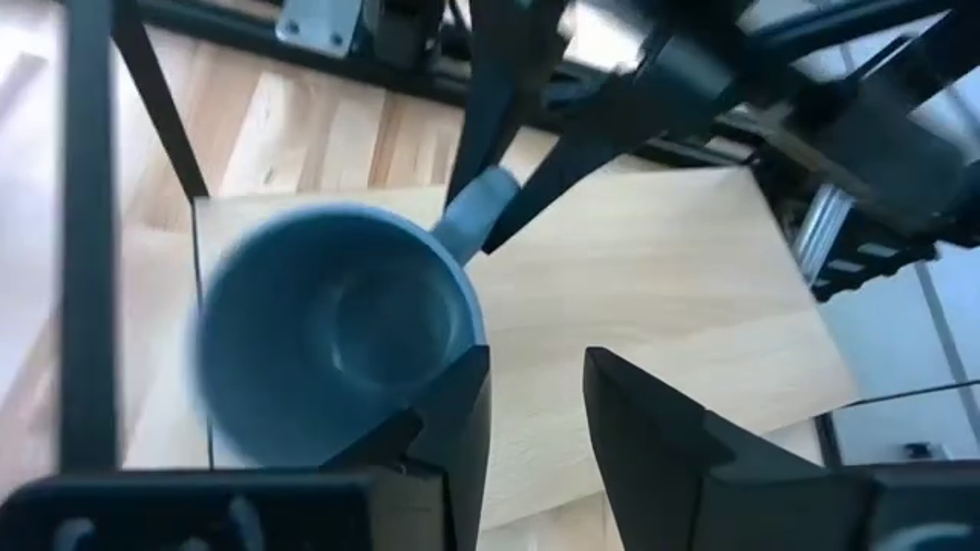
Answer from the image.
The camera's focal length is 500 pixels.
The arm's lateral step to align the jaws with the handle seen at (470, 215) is 1.8cm to the left.
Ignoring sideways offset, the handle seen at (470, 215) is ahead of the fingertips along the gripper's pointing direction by 5.8cm.
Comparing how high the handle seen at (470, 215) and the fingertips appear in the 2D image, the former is higher.
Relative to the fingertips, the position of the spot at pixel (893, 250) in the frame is higher.
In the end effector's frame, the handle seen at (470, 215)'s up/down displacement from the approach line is 2.1cm up.
